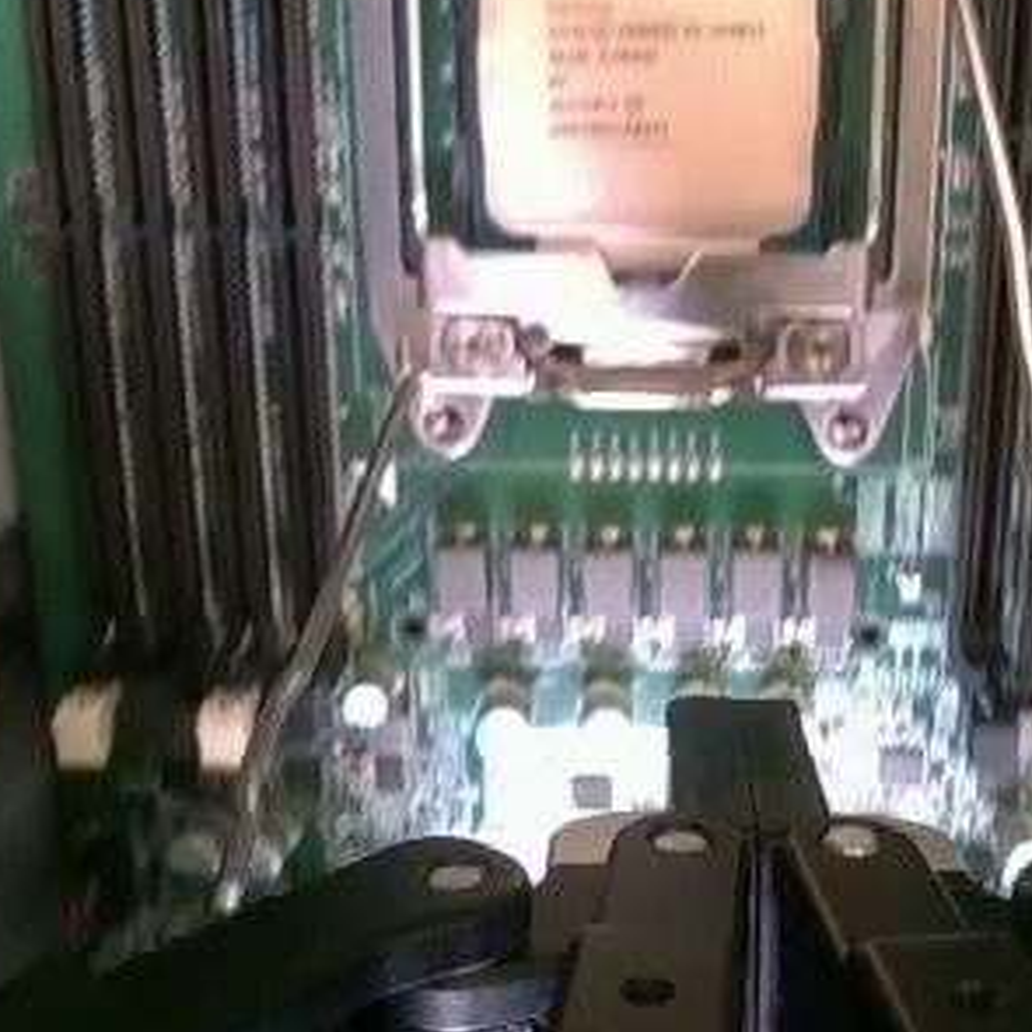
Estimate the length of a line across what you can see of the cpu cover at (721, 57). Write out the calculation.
True size ≈ 7.6 cm
Edge pixels: (355, 57), (942, 57)
Size in pixels = 942 - 355 = 587 px
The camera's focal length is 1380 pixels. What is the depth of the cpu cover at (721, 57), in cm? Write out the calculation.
Depth = focal length * true size / size in pixels = 1380 * 7.6 / 587 = 17.9 cm
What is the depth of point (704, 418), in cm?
19.1
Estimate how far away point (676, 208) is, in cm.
17.7
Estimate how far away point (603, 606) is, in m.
0.194
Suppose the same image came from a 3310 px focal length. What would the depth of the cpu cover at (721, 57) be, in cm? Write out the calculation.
Depth = focal length * true size / size in pixels = 3310 * 7.6 / 587 = 42.9 cm
